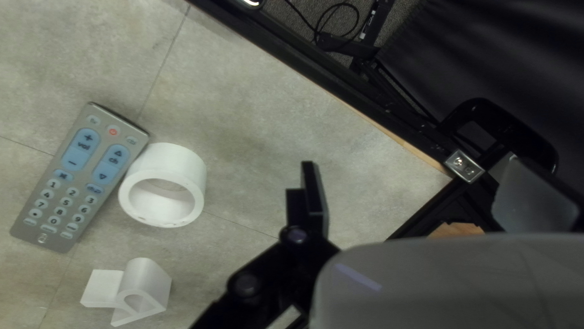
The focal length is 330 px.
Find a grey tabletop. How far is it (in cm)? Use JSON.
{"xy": [243, 109], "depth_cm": 26.7}
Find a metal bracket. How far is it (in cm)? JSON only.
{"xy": [465, 166], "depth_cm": 32.1}
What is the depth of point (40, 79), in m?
0.233
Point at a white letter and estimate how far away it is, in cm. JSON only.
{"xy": [151, 283], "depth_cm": 34.2}
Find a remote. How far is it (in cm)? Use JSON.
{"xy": [58, 203], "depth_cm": 27.0}
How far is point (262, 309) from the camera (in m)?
0.095
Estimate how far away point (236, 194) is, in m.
0.319
